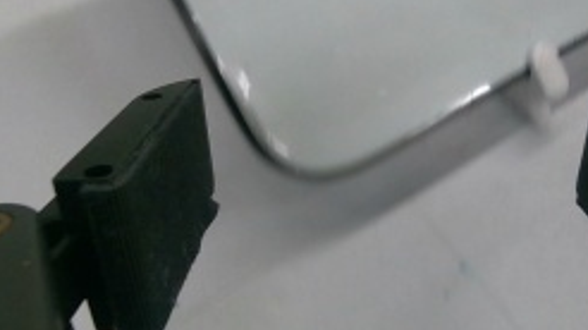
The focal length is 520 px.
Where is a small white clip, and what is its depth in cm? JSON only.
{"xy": [546, 70], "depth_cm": 20.6}
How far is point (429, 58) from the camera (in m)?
0.193
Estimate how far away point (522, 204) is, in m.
0.212
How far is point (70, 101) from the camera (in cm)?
24.2
